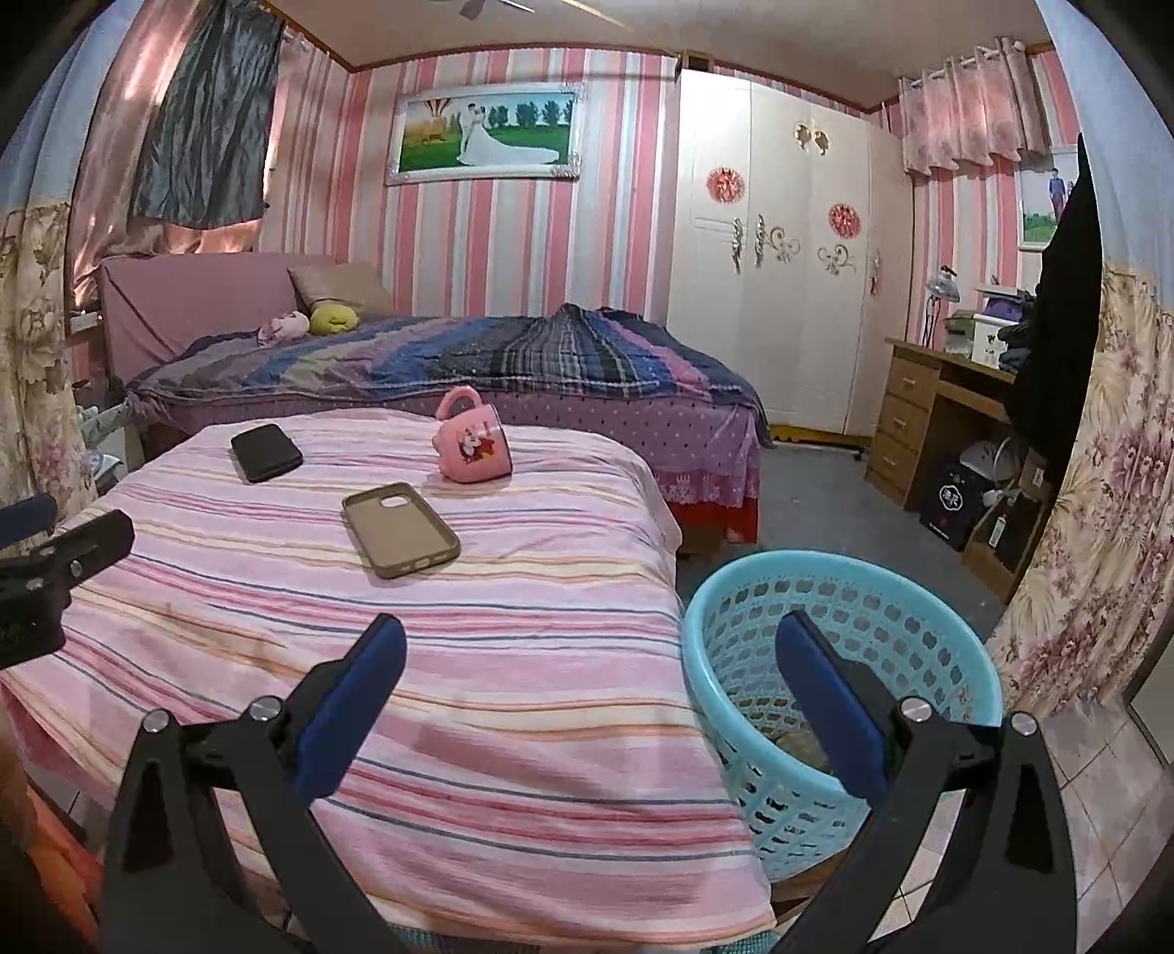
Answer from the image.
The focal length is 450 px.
[request] how far away is the pink toy @ (470, 445) from the light blue plastic basket @ (878, 617)
A rough figure will do.
[reply] That's roughly 43 cm.
[request] How much jaw opening does the pink toy @ (470, 445) require? A rough figure will do.
[reply] 8 cm wide.
[request] For the pink toy @ (470, 445) and the light blue plastic basket, which is farther from the camera?
[reply] The pink toy is the more distant one.
